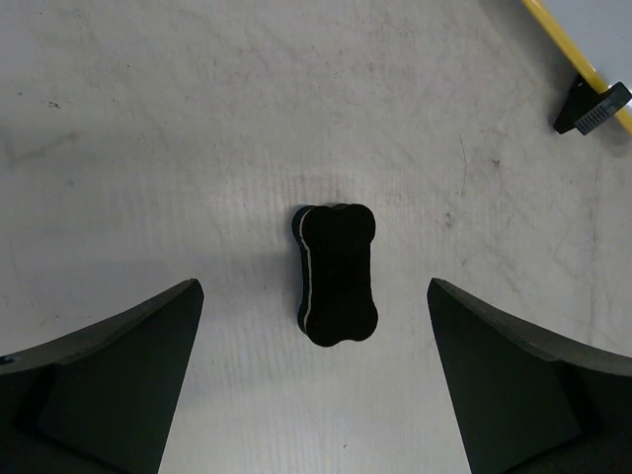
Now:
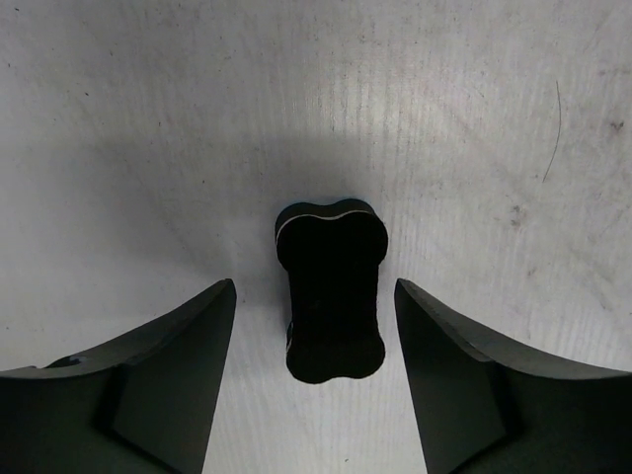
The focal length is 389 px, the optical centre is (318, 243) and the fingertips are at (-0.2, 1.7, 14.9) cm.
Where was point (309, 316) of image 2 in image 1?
[324, 284]
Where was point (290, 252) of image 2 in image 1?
[311, 233]
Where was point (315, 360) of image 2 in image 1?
[326, 325]
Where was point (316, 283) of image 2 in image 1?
[329, 257]
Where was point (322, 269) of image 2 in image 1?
[333, 246]
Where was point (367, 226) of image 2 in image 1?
[362, 214]
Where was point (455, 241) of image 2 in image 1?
[412, 238]
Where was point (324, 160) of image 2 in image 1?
[324, 176]
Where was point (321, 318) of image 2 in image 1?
[332, 286]
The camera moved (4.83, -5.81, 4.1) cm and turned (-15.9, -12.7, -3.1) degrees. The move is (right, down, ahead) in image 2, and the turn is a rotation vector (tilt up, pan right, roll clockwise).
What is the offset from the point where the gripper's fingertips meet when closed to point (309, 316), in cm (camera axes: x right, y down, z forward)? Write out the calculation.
In image 1: (324, 284)
Lens distortion: small
With the camera's turn undone = (324, 284) rotated by (15.9, 12.7, 3.1) degrees = (414, 177)
Shift in y = 177 - 316 = -139 px
Pixels from centre = 177 - 243 = -66 px
Depth = (focal length · move down - pixels from centre · move ahead) / shift = (389 · (-5.81) - (-66) · 4.1) / (-139) = (-2260.09 - (-270.6)) / (-139) = -1989.49 / (-139) = 14.3 cm
Right of the camera = (x - centre x) · depth / focal length = (309 - 318) · 14.3 / 389 = -0.3 cm
Down from the camera = (y - centre y) · depth / focal length = (316 - 243) · 14.3 / 389 = 2.7 cm
Offset = (right, down, depth) - fingertips = (-0.3, 2.7, 14.3) - (-0.2, 1.7, 14.9) = (-0.1, 1.0, -0.6) cm
Is that point where the fingertips would close? yes
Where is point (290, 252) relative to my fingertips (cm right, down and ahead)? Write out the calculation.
In image 1: (311, 233)
Lens distortion: small
With the camera's turn undone = (311, 233) rotated by (15.9, 12.7, 3.1) degrees = (404, 121)
Shift in y = 121 - 252 = -131 px
Pixels from centre = 121 - 243 = -122 px
Depth = (focal length · move down - pixels from centre · move ahead) / shift = (389 · (-5.81) - (-122) · 4.1) / (-131) = (-2260.09 - (-500.2)) / (-131) = -1759.89 / (-131) = 13.4 cm
Right of the camera = (x - centre x) · depth / focal length = (290 - 318) · 13.4 / 389 = -1.0 cm
Down from the camera = (y - centre y) · depth / focal length = (252 - 243) · 13.4 / 389 = 0.3 cm
Offset = (right, down, depth) - fingertips = (-1.0, 0.3, 13.4) - (-0.2, 1.7, 14.9) = (-0.8, -1.4, -1.5) cm
Is that point where the fingertips would close? no
